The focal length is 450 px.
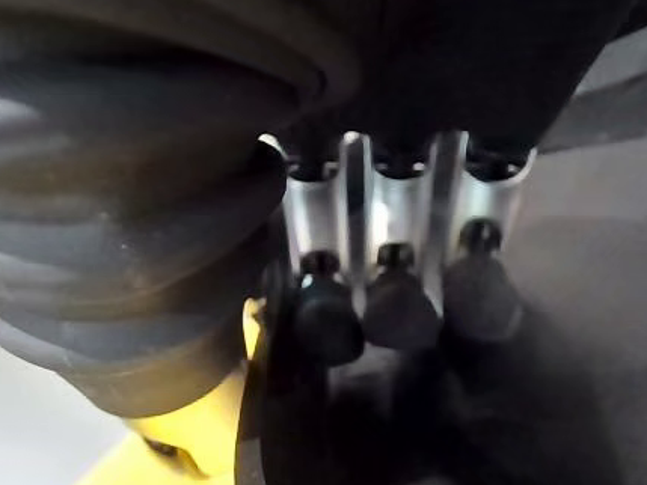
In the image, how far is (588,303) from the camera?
0.113m

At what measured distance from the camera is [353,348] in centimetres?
10.8

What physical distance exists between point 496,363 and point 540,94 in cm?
6.0

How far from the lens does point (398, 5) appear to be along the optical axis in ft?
0.211

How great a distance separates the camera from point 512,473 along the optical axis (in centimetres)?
8.4

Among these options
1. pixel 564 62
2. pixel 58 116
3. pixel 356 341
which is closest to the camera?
pixel 58 116

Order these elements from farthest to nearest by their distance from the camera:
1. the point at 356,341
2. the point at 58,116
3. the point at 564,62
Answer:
1. the point at 356,341
2. the point at 564,62
3. the point at 58,116

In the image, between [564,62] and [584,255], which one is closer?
[564,62]

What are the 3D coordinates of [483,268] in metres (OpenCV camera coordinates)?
(0.037, 0.006, 0.106)

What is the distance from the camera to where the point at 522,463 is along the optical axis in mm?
85

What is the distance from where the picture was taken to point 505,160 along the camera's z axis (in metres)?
0.095

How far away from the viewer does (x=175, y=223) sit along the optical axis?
0.203 ft

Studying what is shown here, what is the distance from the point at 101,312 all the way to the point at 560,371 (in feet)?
0.308

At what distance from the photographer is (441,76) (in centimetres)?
7.6

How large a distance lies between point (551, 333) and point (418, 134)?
0.060 metres

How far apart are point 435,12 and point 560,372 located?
7.8cm

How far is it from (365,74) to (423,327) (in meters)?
0.061

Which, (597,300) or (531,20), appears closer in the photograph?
(531,20)

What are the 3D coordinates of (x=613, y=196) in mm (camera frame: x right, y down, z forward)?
(89, -14, 143)

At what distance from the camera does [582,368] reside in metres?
0.098

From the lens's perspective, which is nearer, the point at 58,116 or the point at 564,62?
the point at 58,116

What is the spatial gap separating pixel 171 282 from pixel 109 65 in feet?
0.095

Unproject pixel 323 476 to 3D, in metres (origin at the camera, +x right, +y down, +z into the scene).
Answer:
(0.000, 0.051, 0.093)
